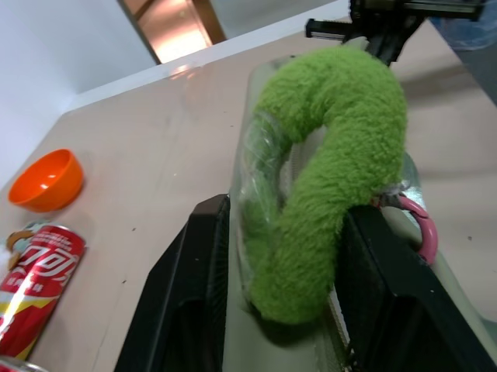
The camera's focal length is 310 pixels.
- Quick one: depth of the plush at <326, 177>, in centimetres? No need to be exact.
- 7 cm
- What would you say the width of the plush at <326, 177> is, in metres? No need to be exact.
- 0.03 m
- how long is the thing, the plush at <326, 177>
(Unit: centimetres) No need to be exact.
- 7 cm
